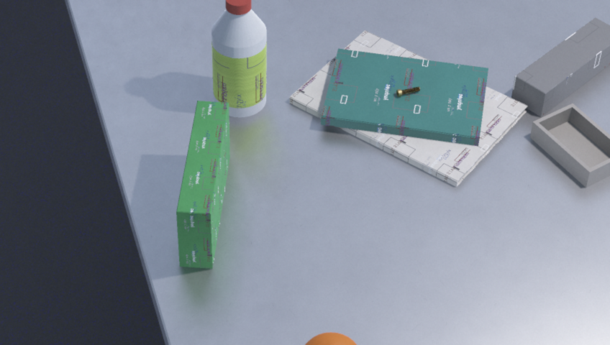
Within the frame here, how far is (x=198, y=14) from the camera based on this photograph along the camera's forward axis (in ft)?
5.921

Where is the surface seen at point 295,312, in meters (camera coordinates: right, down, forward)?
(-0.010, 0.148, 1.448)

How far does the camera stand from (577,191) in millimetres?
1586

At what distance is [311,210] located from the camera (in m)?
1.554

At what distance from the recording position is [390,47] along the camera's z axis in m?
1.751

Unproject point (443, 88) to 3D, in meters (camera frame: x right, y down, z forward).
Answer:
(0.169, -0.103, 1.676)

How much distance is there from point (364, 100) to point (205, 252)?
1.019ft

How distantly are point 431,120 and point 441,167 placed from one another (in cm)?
6.9

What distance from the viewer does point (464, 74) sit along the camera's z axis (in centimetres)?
169.5

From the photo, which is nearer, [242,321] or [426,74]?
[242,321]

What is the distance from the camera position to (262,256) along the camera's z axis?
150.3cm

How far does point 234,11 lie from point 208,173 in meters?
0.214

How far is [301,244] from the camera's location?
1517mm

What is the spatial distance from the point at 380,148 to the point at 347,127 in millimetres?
47

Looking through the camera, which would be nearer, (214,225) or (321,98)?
(214,225)

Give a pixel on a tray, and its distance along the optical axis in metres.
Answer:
(575,144), 1.639 metres

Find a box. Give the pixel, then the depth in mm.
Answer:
(564, 68), 1683 mm

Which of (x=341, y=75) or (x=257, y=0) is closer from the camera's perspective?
(x=341, y=75)

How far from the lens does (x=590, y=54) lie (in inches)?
67.09
